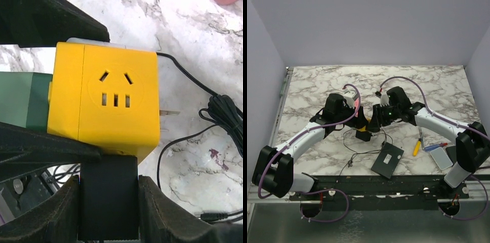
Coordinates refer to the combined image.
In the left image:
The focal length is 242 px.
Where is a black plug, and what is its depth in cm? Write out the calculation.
Position in the image: (108, 197)
Edges: (108, 155), (108, 240)
Size in the image = 240 - 155 = 85 px
Physical size ≈ 4.7 cm
Depth = focal length · physical size / size in the image = 242 · 4.7 / 85 = 13.4 cm
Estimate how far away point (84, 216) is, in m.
0.13
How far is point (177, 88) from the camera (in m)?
0.24
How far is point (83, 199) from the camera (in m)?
0.13
